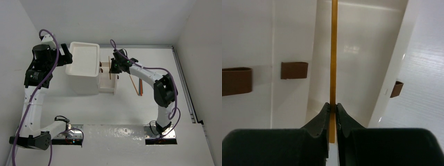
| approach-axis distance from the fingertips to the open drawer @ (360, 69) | 11.1 cm |
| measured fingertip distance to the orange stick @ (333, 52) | 5.8 cm |
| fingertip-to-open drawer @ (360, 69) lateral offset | right by 5.3 cm |
